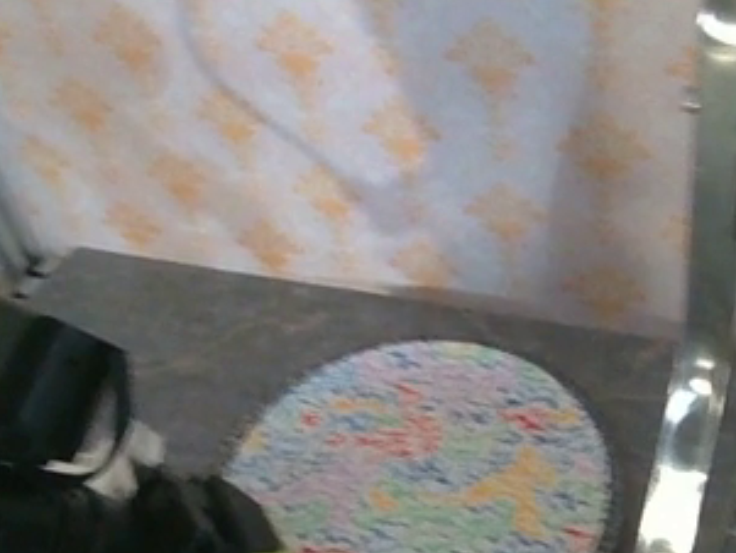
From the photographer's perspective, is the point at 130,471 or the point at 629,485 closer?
the point at 130,471

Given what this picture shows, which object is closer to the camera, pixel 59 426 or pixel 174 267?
pixel 59 426

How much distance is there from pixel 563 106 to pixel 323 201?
0.22 metres

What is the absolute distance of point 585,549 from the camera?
545mm

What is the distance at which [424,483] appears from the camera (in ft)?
1.99

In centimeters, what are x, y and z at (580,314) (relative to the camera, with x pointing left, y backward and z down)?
(-16.2, -72.0, 2.9)

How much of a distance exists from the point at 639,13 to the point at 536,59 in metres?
0.07

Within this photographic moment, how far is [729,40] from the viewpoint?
27.8 centimetres

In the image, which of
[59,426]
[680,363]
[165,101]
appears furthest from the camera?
[165,101]

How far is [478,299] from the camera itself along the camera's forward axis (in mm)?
756

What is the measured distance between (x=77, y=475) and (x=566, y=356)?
383 millimetres

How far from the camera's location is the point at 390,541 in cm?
57.8

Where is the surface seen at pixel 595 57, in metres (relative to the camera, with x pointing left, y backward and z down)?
(-0.139, -0.578, -0.133)

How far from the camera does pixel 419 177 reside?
69.9cm

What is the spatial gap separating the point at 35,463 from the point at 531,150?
37.6 cm

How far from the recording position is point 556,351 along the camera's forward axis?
70.7 centimetres

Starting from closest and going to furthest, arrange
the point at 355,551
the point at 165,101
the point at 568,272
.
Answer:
the point at 355,551 < the point at 568,272 < the point at 165,101

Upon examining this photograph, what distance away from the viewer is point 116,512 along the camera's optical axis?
46.0 centimetres

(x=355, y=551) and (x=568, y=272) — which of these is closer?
(x=355, y=551)

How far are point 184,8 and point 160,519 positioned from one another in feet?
1.23

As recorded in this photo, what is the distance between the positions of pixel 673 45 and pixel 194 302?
17.93 inches

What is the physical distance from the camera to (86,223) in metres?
0.90

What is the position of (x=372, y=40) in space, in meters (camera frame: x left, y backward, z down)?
(-0.004, -0.638, -0.156)
